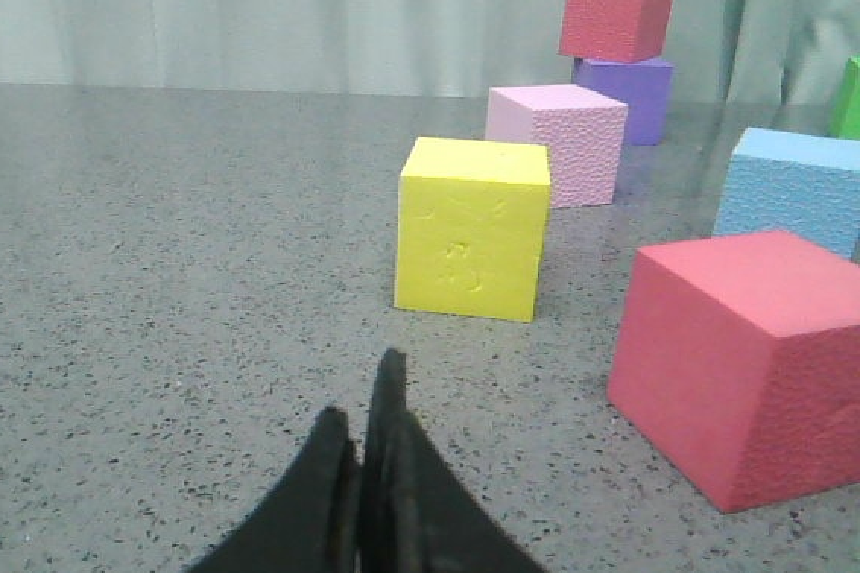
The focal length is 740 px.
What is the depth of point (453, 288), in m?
0.318
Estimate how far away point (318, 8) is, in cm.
70.0
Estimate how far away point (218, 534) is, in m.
0.205
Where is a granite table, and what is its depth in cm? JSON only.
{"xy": [117, 268], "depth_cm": 35.9}
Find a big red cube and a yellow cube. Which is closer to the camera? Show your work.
Big red cube: pixel (749, 362), depth ~ 20.2 cm
Yellow cube: pixel (473, 227), depth ~ 30.4 cm
Depths: 20.2 < 30.4
Answer: big red cube
